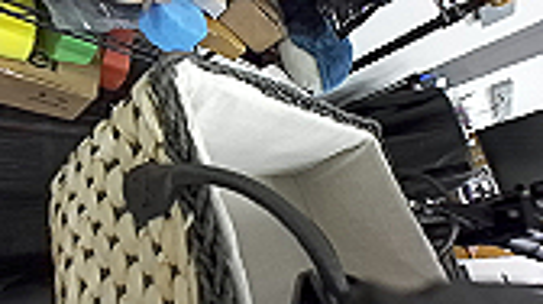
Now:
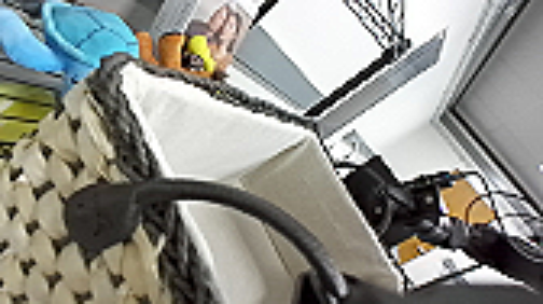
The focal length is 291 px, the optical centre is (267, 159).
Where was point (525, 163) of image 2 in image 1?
out of view
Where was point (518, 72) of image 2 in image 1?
out of view
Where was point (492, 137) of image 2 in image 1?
out of view
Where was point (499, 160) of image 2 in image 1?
out of view
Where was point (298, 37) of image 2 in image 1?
out of view
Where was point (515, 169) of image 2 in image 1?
out of view
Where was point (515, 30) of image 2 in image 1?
out of view
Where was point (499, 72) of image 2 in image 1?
out of view
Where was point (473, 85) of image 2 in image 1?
out of view
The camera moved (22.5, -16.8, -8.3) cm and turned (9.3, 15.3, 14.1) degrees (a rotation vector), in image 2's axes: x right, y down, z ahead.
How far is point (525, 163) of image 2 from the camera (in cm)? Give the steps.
Same point in image 1: out of view, so can't triangulate
Depth by eye ≈ 302.0 cm
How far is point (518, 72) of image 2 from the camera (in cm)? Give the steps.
Same point in image 1: out of view, so can't triangulate
Depth by eye ≈ 229.1 cm
